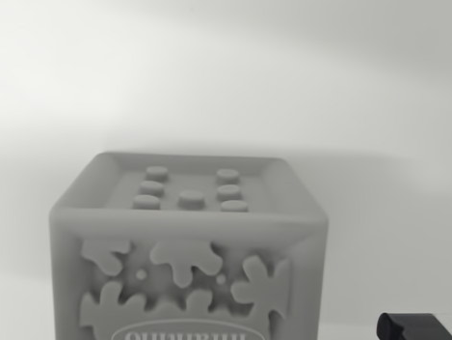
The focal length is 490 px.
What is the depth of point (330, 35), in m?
0.134
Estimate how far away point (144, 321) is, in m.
0.102
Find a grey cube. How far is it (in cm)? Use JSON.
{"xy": [187, 258], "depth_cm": 9.8}
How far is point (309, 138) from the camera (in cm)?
14.2
